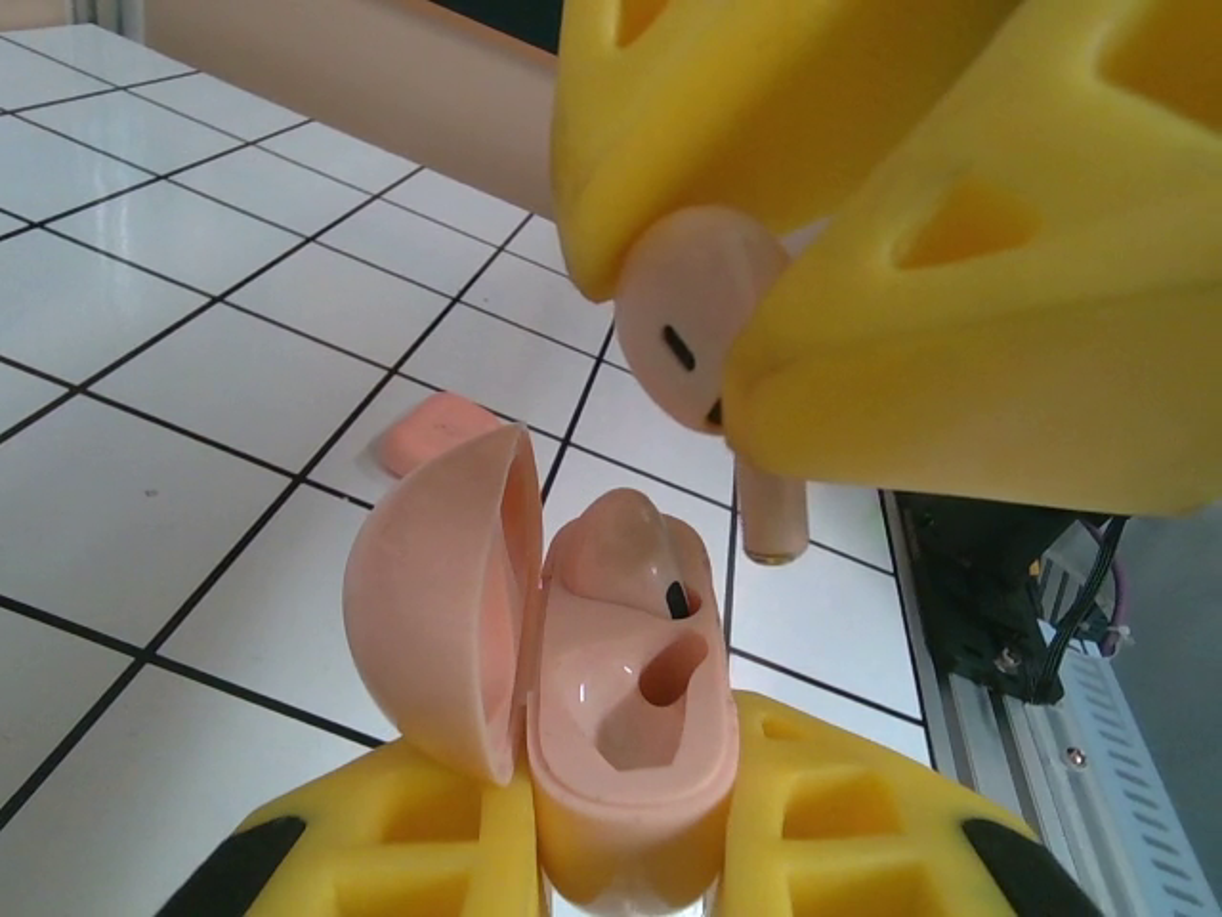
### I'd like to know the width of the salmon-pink charging case at (583, 660). Tell me briefly.
That'd be about 4.4 cm.

### From the camera, how far is the earbud at (621, 558)? Tell me briefly.
About 8.5 cm from the camera.

